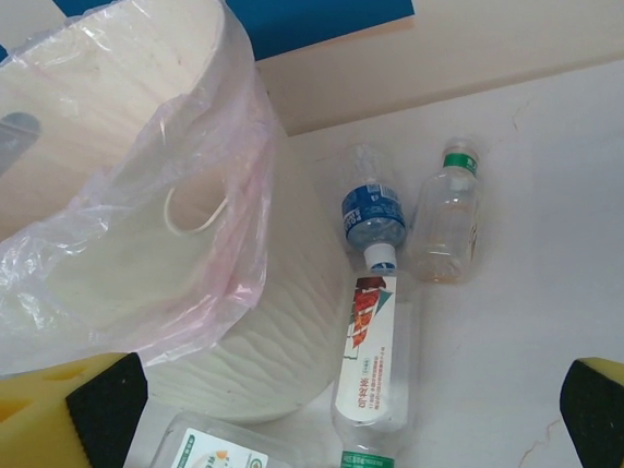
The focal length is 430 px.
1. If the gripper swept sideways toward the pinkish liner at pixel <224, 272>, which of its sides, right or left, would the gripper reach last, as seen from the camera?
Left
2. From the camera's view, the space between the pinkish liner at pixel <224, 272> and the red-and-white-labelled bottle at pixel <374, 354> lies on which side of the red-and-white-labelled bottle at pixel <374, 354>, right or left?
Left
